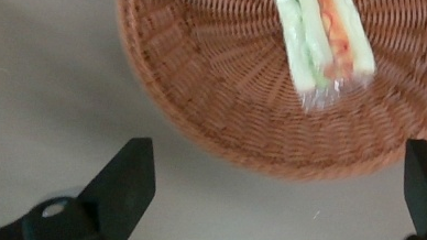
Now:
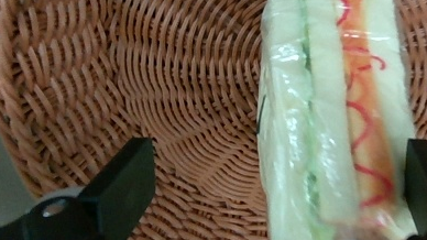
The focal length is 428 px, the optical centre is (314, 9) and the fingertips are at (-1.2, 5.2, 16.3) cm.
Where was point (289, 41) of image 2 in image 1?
out of view
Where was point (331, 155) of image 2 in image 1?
[314, 39]
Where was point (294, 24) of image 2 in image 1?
out of view
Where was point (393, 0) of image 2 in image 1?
out of view
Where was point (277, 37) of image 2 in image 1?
out of view
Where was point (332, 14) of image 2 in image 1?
out of view
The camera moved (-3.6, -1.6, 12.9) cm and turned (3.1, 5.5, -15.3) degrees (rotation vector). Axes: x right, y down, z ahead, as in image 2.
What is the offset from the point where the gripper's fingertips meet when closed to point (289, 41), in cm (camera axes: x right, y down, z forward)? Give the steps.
In image 1: out of view, so can't triangulate
Estimated depth ≈ 15.3 cm
Right of the camera = (x - centre x) * depth / focal length = (289 - 314) * 15.3 / 428 = -0.9 cm
Down from the camera = (y - centre y) * depth / focal length = (41 - 9) * 15.3 / 428 = 1.1 cm
From the fingertips = (right, down, depth) - fingertips = (-0.9, 1.1, 15.3) - (-1.2, 5.2, 16.3) = (0.3, -4.1, -1.0) cm
Would closing now pinch that exact spot? no
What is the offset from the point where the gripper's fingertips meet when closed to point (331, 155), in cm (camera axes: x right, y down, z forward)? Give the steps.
In image 1: (314, 39)
Lens distortion: small
Corrected for the turn = (314, 39) rotated by (-3.1, -5.5, 15.3) degrees = (262, 56)
Disparity in y = 56 - 155 = -99 px
Pixels from centre = 56 - 9 = 47 px
Depth = (focal length * move down - pixels from centre * move ahead) / disparity = (428 * (-1.6) - 47 * 12.9) / (-99) = (-684.8 - 606.3) / (-99) = -1291.1 / (-99) = 13.0 cm
Right of the camera = (x - centre x) * depth / focal length = (331 - 314) * 13.0 / 428 = 0.5 cm
Down from the camera = (y - centre y) * depth / focal length = (155 - 9) * 13.0 / 428 = 4.4 cm
From the fingertips = (right, down, depth) - fingertips = (0.5, 4.4, 13.0) - (-1.2, 5.2, 16.3) = (1.7, -0.8, -3.3) cm
Would closing now pinch that exact spot? maybe
